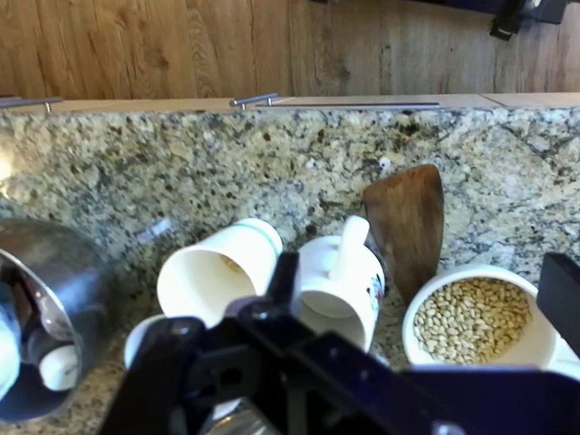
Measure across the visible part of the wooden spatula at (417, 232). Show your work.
Real size ≈ 6.7 cm
Opposite edges: (377, 246), (443, 224)
Size in the image = √((443 − 377)² + (246 − 224)²) = 70 px
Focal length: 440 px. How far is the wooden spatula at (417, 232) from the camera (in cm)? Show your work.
Depth = focal length × real size / size in the image = 440 × 6.7 / 70 = 42.1 cm
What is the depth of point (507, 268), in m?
0.426
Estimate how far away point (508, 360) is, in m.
0.409
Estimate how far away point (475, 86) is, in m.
1.145
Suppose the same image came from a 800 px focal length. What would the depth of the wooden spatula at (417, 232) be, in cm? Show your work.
Depth = focal length × real size / size in the image = 800 × 6.7 / 70 = 76.6 cm
